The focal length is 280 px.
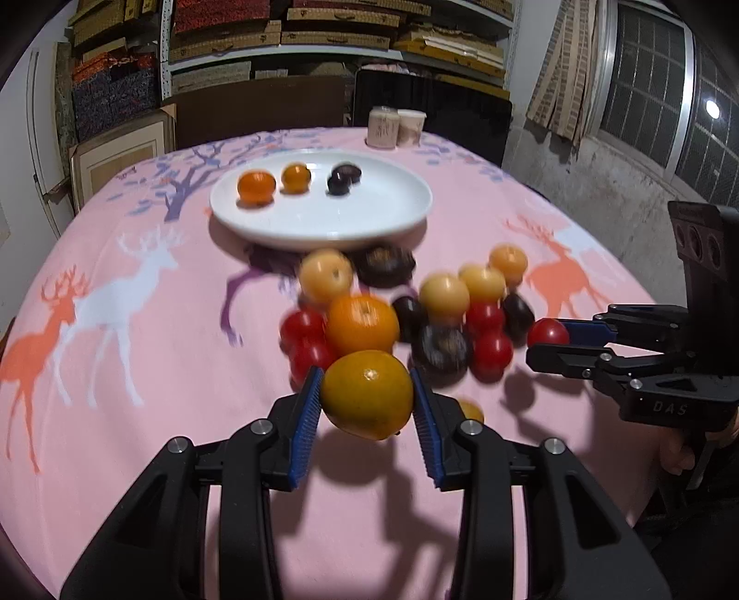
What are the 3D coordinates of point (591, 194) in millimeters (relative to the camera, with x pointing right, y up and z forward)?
(1206, 586, 1064)

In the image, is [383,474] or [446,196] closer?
[383,474]

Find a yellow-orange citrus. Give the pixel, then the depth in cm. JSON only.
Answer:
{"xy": [367, 396], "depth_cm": 9.7}

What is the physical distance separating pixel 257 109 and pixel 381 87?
0.596 m

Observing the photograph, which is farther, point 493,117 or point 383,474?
point 493,117

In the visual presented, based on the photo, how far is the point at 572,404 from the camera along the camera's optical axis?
0.552 ft

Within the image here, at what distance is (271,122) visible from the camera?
1102 millimetres

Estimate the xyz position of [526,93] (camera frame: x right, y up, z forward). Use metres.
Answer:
(0.998, 1.307, 1.174)

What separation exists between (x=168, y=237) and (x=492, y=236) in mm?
391

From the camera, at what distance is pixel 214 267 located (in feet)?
0.770

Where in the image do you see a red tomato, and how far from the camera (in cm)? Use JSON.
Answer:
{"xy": [548, 331], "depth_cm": 14.6}

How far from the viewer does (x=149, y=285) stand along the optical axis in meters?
0.209

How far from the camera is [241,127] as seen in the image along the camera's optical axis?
105.9cm

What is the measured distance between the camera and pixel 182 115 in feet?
2.927

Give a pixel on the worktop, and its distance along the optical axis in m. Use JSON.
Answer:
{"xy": [139, 416], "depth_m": 0.129}

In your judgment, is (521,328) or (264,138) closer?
(521,328)

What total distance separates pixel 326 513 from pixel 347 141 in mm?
641

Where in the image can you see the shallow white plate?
[393, 217]

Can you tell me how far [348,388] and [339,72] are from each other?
157.5 cm

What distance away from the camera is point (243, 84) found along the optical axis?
926 mm

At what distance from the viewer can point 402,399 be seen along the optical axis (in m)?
0.101
